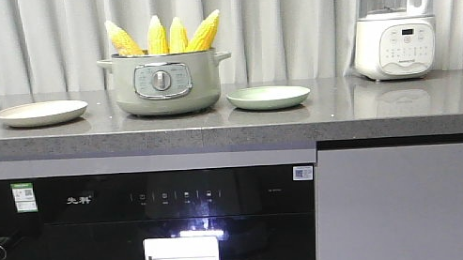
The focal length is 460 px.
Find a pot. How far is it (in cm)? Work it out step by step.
Position in the image: (175, 84)
Edges: (163, 54), (167, 113)
Span in pixels = √((167 − 163)² + (113 − 54)²) = 59 px
True span ≈ 12.4 cm
Depth = focal length × true span ÷ span in pixels = 460 × 12.4 ÷ 59 = 96.7 cm
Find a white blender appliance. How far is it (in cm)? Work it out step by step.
Position in the image: (395, 22)
Edges: (356, 25), (434, 25)
Span in pixels = 434 − 356 = 78 px
True span ≈ 20.7 cm
Depth = focal length × true span ÷ span in pixels = 460 × 20.7 ÷ 78 = 122.1 cm
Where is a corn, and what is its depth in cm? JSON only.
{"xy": [125, 44], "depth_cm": 107.2}
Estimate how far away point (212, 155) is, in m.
0.955
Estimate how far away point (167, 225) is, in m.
1.015
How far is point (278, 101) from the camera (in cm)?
101.8
